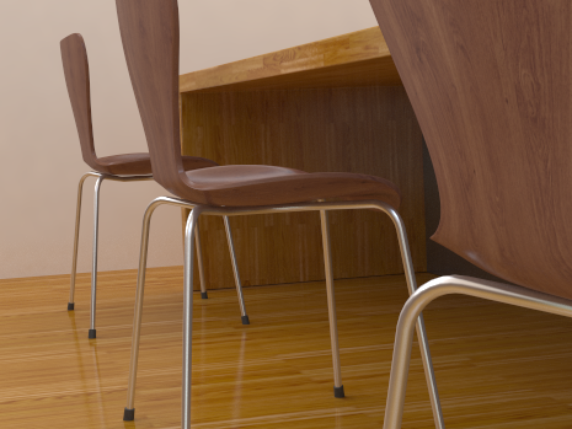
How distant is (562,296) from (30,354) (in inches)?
71.2

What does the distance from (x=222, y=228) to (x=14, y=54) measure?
0.95 m

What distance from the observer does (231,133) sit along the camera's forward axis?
10.1 ft

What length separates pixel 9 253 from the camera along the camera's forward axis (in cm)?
347

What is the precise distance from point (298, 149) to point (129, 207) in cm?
73

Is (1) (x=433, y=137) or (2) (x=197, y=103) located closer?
(1) (x=433, y=137)

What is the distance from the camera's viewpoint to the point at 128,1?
1.49m

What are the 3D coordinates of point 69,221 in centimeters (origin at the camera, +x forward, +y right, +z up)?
(352, -71, -2)

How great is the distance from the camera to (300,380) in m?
1.99

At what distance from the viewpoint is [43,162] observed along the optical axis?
137 inches

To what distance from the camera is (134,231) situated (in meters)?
3.59

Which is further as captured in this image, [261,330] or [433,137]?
[261,330]

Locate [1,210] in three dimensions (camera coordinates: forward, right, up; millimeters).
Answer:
(3448, -911, 11)

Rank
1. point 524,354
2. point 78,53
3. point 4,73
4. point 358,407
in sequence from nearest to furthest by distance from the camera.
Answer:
point 358,407, point 524,354, point 78,53, point 4,73

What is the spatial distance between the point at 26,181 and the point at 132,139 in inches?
14.6

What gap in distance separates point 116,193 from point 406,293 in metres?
1.12

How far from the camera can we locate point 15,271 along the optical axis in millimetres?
3475

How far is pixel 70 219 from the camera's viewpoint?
3519 mm

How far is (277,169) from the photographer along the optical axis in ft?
5.81

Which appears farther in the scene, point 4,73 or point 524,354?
point 4,73

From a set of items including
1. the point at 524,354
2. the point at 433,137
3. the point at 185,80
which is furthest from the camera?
the point at 185,80

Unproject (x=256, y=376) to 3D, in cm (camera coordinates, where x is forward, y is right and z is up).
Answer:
(202, -6, -30)

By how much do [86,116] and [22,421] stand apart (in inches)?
36.0
